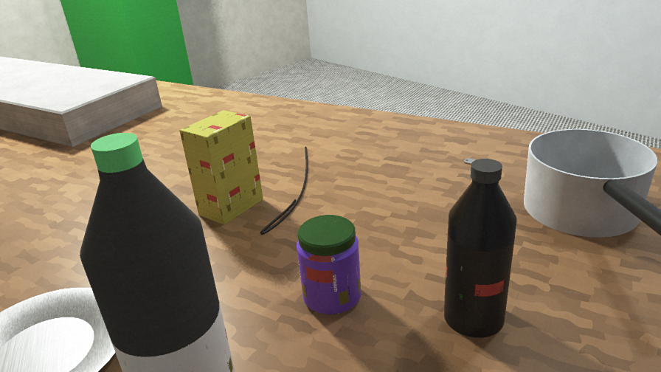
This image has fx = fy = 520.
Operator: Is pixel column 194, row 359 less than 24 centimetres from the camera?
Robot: No.
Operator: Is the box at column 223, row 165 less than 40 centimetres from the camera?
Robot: No.
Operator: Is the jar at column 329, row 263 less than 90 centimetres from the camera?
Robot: Yes.
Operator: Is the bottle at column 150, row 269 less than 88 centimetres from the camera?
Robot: Yes.
